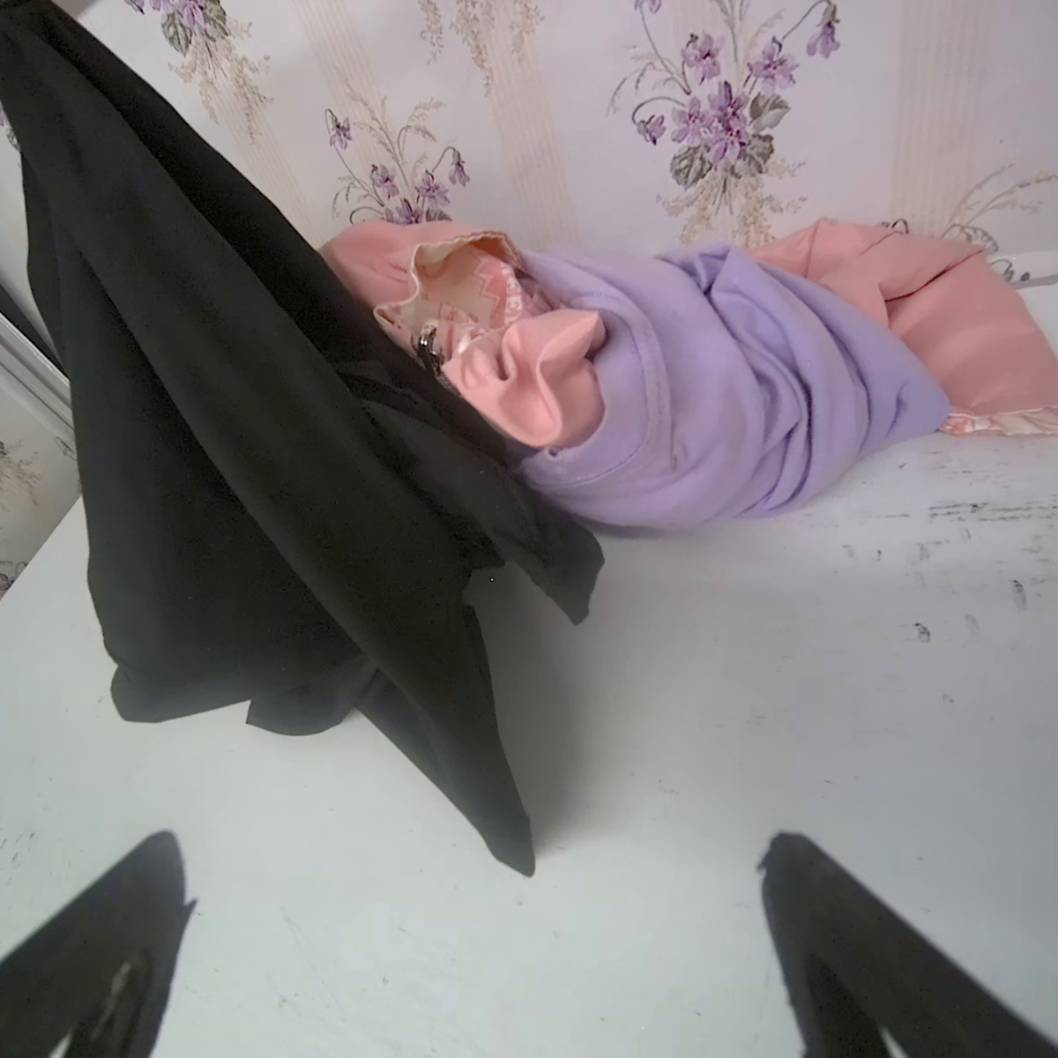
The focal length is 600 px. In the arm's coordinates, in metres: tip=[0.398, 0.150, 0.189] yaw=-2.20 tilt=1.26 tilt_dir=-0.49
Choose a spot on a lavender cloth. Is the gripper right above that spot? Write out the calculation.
Lavender cloth: at (754, 383)
Going straight down, the gripper lands at: (668, 1007)
Gap right in the image ≈ 0.100 m
Gap up in the image ≈ 0.196 m
Image right, in the arm's axes = (cos(yaw), sin(yaw)) = (cos(-2.20), sin(-2.20)) = (-0.589, -0.808)
Image up, in the arm's axes = (-sin(yaw), cos(yaw)) = (0.808, -0.589)
Move = gap right × image right + gap up × image up = 0.100 × (-0.589, -0.808) + 0.196 × (0.808, -0.589) = (0.099, -0.196) m
Goal = tip + move = (0.398, 0.150) + (0.099, -0.196) = (0.497, -0.046) m
Length of the move = √(0.099² + (-0.196)²) = 0.220 m
Lined up (within 0.02 m)? 0.220 ≥ 0.02, so no
